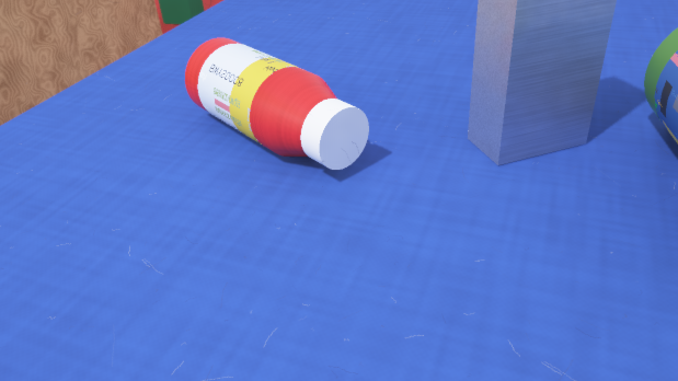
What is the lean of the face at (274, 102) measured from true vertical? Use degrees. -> Around 40 degrees.
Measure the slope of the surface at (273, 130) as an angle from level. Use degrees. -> Around 86 degrees.
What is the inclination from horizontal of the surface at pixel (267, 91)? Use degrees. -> Around 39 degrees.
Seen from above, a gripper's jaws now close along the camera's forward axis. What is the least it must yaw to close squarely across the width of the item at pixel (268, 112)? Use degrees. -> Around 49 degrees.
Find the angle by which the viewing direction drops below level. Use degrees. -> Around 35 degrees.
